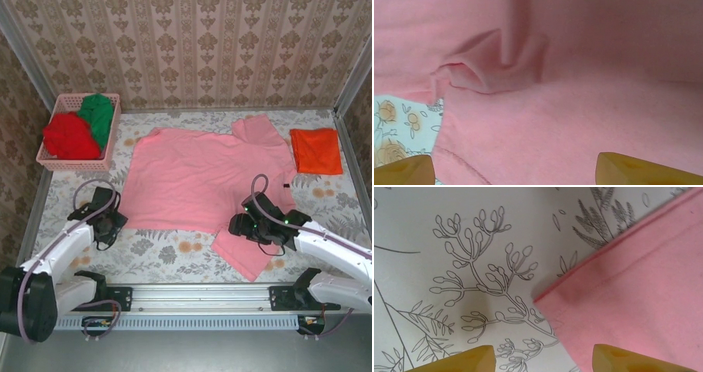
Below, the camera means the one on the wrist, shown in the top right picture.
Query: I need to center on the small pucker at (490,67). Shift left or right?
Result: left
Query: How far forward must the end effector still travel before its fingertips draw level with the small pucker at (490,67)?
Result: 62 mm
